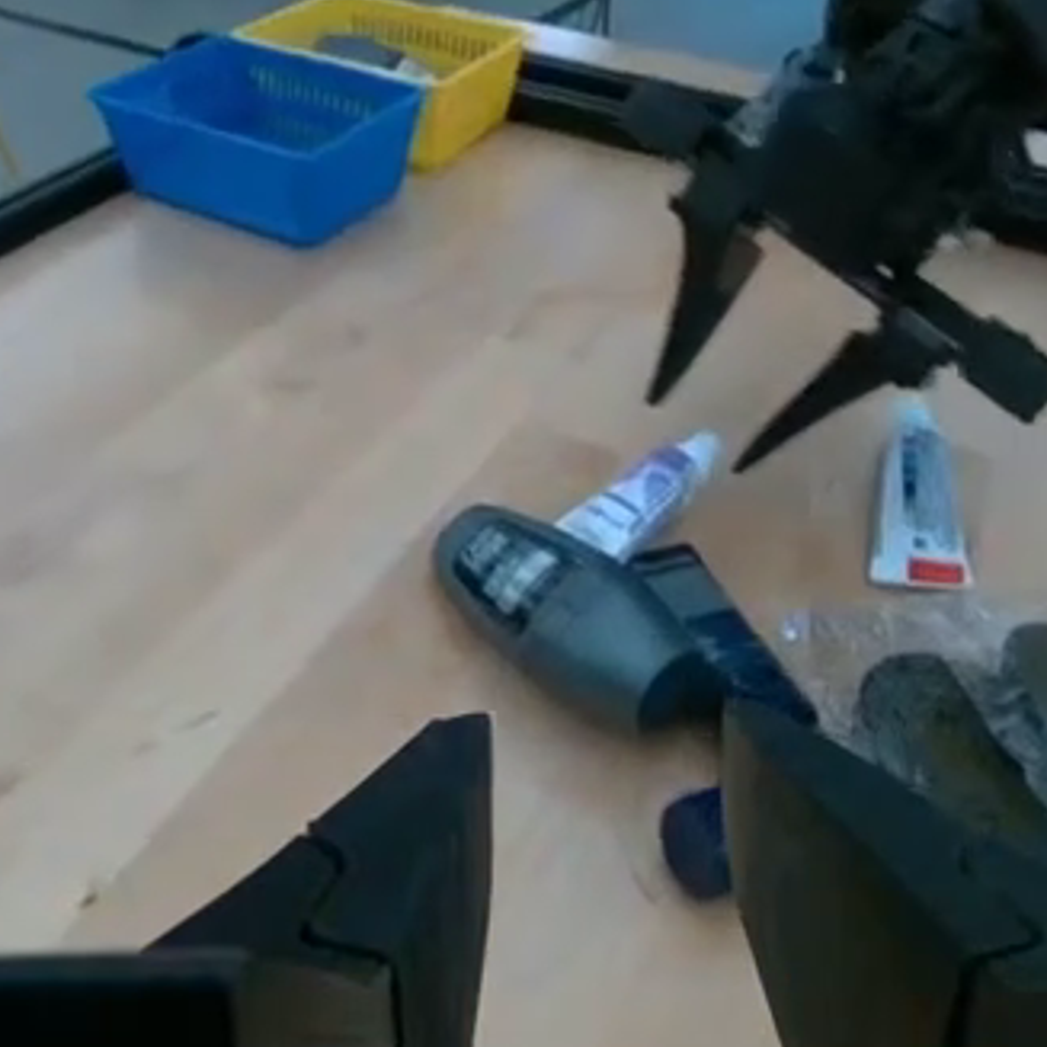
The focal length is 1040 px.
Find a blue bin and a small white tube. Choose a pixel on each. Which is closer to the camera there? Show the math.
Blue bin: at (228, 158), depth: about 52.3 cm
Small white tube: at (619, 517), depth: about 37.7 cm
Depths: 37.7 < 52.3
Closer to the camera: small white tube
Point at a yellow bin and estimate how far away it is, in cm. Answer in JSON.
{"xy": [456, 43], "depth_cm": 66.1}
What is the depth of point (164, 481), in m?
0.411
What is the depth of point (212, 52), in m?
0.608
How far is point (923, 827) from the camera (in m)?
0.075
